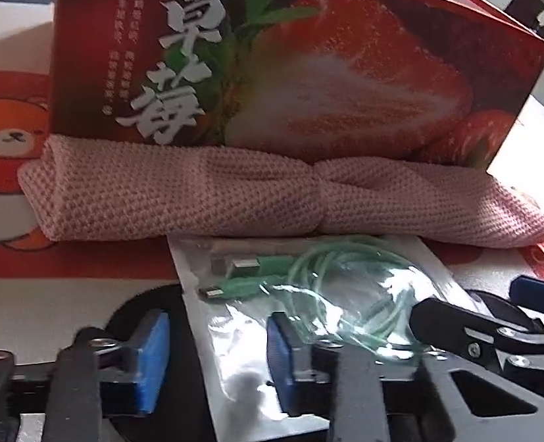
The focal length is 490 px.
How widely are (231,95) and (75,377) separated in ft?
0.597

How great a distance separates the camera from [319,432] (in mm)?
170

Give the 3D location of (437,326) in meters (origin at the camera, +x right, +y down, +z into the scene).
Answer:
(0.069, 0.043, 0.192)

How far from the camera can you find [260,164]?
0.249 metres

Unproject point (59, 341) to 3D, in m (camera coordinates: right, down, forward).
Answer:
(-0.080, 0.047, 0.172)

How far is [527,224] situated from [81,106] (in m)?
0.294

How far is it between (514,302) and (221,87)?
0.208 meters

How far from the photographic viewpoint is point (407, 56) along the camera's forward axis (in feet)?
0.835

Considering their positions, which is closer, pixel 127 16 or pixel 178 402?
pixel 178 402

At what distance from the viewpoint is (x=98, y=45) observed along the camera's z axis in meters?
0.199

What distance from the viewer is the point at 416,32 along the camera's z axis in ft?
0.803

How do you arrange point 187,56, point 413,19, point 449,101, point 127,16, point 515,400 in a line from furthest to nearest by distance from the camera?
point 449,101, point 413,19, point 187,56, point 127,16, point 515,400

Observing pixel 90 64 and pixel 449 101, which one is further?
pixel 449 101

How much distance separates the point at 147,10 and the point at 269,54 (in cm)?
6.4

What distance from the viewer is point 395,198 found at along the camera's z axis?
270 millimetres

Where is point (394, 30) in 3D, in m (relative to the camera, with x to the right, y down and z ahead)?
(0.066, -0.099, 0.241)

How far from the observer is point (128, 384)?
0.308ft

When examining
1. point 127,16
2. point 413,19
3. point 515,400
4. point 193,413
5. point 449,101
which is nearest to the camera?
point 515,400

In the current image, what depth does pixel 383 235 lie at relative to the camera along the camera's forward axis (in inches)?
10.55

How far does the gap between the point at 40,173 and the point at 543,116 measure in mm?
644

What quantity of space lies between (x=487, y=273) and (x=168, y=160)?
207 millimetres

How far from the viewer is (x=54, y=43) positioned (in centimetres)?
19.2

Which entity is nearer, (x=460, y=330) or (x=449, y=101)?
(x=460, y=330)
